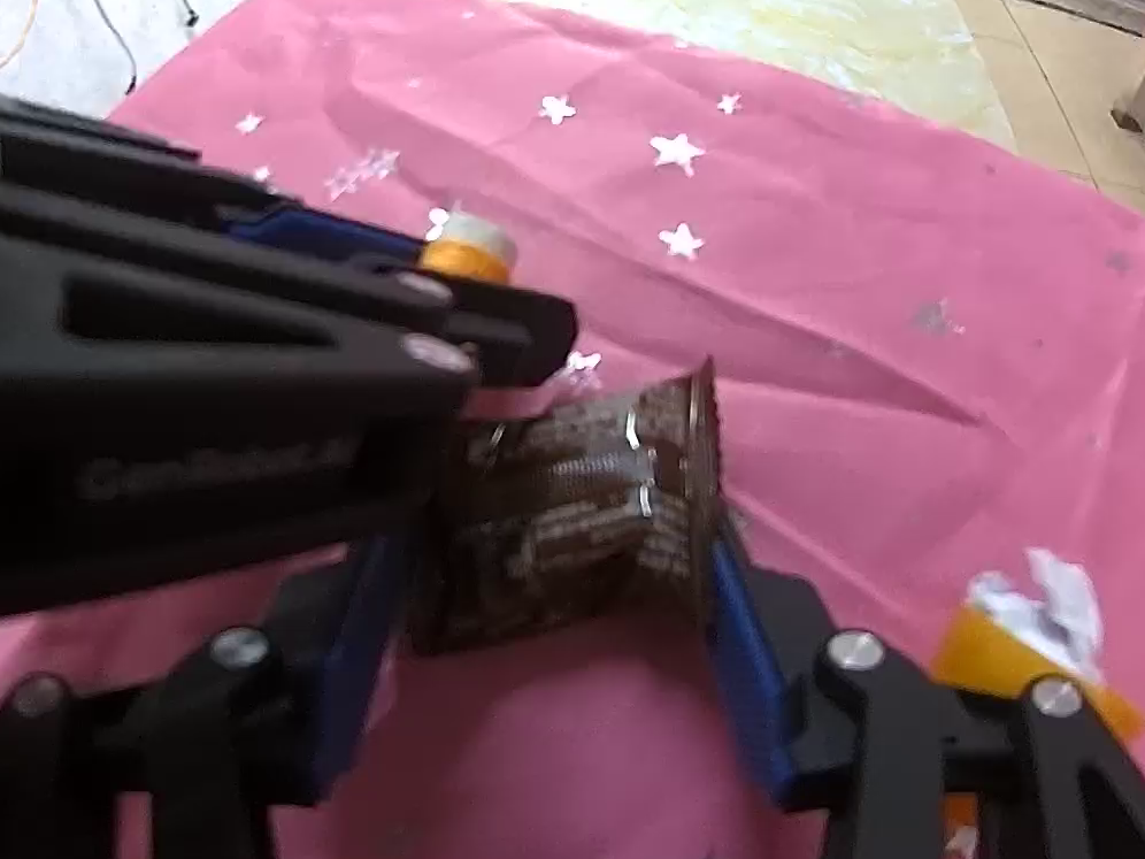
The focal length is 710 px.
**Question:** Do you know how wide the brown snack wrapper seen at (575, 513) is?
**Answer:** roughly 5 centimeters

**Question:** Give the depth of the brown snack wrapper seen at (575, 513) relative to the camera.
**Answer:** Close to 12 centimeters.

